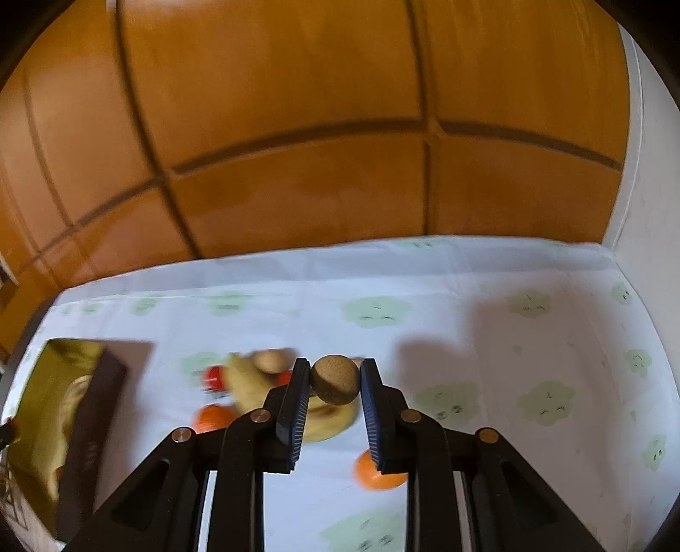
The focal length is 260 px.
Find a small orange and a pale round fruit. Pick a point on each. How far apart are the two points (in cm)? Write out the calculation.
Small orange: at (369, 478), depth ≈ 14.0 cm
Pale round fruit: at (334, 378), depth ≈ 10.4 cm
Gap in the image plane ≈ 8.8 cm
Depth gap = 14.0 - 10.4 = 3.6 cm
Total distance = √(gap in the image plane² + depth gap²) = √(8.8² + 3.6²) = 9.5 cm
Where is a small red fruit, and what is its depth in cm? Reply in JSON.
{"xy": [213, 382], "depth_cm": 21.6}
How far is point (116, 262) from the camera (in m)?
0.440
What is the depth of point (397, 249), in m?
0.331
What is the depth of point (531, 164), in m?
0.243
